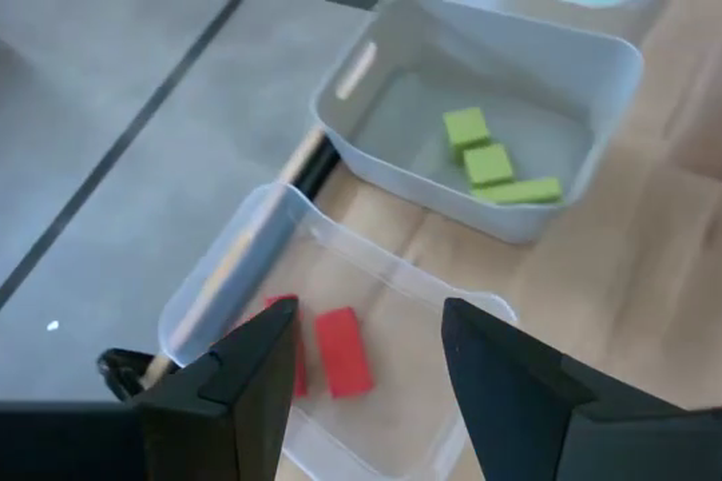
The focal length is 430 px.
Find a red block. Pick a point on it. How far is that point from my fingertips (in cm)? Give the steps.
Where the fingertips would meet: pixel (378, 320), depth ≈ 11.0 cm
Red block: pixel (337, 326), depth ≈ 32.0 cm
Ahead = object depth - fingertip depth = 32.0 - 11.0 = 21.0 cm
Right of the fingertips ≈ -1.1 cm
Down from the fingertips ≈ 4.2 cm
Distance = sqrt(ahead^2 + right^2 + down^2) = sqrt(21.0^2 + (-1.1)^2 + 4.2^2) = 21.4 cm
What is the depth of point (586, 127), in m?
0.35
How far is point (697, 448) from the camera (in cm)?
4.3
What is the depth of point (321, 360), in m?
0.33
